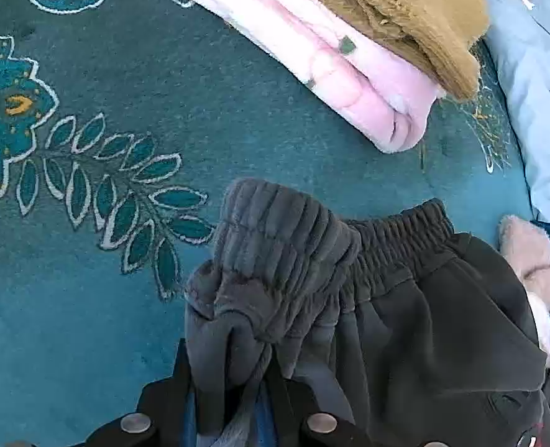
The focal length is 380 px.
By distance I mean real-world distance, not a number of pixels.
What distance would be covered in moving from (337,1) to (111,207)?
0.167 m

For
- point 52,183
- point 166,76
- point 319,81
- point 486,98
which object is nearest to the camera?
point 52,183

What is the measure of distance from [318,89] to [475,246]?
14.6 cm

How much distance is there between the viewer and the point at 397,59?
0.714 ft

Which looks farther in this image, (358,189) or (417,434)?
(358,189)

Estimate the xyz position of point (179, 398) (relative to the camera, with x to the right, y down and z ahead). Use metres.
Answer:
(-0.022, 0.042, 0.083)

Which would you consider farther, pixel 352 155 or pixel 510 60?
pixel 510 60

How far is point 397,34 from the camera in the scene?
0.613 feet

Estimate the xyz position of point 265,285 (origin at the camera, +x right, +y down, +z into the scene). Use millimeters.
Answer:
(-3, 18, 110)

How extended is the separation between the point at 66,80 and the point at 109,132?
0.036m

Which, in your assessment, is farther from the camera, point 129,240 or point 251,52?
point 251,52

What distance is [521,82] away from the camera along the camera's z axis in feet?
1.461

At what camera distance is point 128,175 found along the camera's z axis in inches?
6.53

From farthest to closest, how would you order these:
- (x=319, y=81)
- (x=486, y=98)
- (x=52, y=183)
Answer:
(x=486, y=98) → (x=319, y=81) → (x=52, y=183)

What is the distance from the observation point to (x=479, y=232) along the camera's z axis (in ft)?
1.139

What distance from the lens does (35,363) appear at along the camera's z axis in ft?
0.410

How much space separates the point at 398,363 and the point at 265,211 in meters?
0.139

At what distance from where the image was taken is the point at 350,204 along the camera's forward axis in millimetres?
244

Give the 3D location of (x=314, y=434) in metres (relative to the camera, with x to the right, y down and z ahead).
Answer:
(0.010, 0.044, 0.071)

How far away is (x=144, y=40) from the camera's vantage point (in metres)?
0.185

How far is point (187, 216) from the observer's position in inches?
7.03

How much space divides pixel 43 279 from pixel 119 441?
0.098 metres

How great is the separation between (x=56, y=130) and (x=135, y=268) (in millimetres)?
74
